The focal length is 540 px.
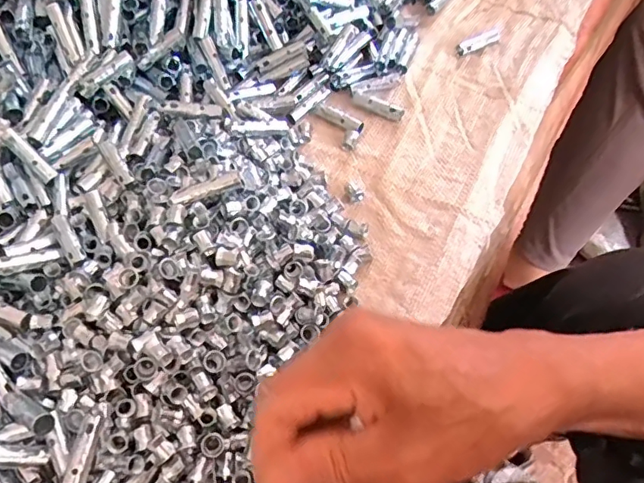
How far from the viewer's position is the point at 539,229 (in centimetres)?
74.3

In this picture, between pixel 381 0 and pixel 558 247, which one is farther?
pixel 558 247

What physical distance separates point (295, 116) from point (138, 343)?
0.21m

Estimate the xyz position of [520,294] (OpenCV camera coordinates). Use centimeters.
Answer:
(15.3, 4.1, 41.7)

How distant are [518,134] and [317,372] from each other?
0.935 ft

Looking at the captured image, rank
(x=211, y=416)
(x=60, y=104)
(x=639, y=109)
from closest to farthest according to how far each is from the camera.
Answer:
(x=211, y=416) < (x=60, y=104) < (x=639, y=109)

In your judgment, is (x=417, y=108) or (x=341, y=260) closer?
(x=341, y=260)

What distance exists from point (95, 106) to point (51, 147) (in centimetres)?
5.2

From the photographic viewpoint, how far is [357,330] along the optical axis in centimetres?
21.0

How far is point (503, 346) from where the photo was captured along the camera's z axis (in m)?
0.22

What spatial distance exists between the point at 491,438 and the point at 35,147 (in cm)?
33.1

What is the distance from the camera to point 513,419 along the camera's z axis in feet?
0.67

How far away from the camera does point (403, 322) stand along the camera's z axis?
0.715ft

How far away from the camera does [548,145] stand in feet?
1.44

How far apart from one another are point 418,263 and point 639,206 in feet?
2.46

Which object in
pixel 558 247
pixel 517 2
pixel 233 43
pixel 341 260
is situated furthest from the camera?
pixel 558 247

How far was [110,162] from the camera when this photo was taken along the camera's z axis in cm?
35.9

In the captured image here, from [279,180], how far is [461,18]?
0.814 ft

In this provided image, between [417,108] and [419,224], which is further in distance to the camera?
[417,108]

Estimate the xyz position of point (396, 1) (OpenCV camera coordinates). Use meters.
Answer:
(0.066, -0.211, 0.477)

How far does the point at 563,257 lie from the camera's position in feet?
2.48

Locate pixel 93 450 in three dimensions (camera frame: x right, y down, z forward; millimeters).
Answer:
(-112, 102, 265)

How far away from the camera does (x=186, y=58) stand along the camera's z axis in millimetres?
414
